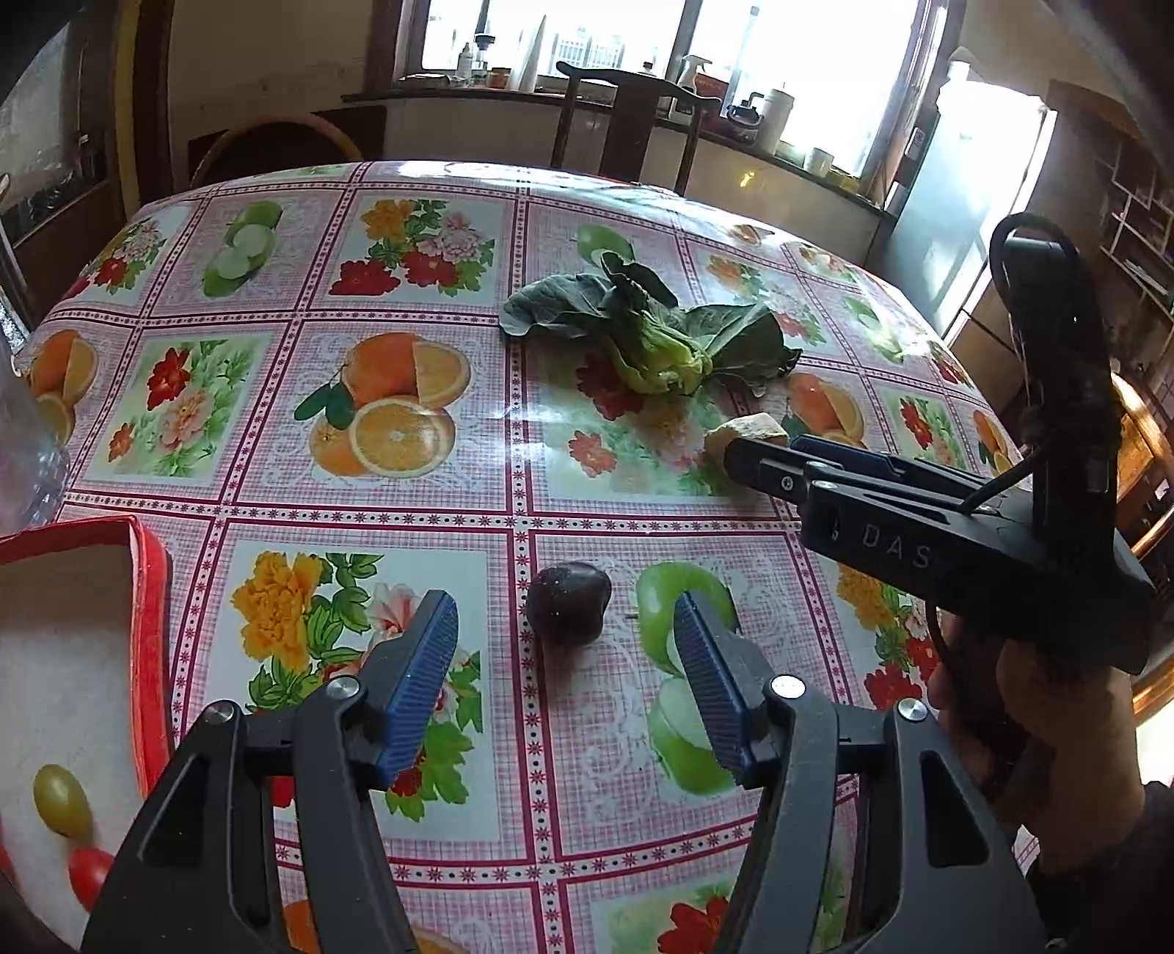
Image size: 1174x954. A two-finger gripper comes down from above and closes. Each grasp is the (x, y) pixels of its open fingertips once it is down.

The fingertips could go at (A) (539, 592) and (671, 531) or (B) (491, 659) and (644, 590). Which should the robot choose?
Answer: B

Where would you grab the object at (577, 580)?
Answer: [[498, 580], [628, 641]]

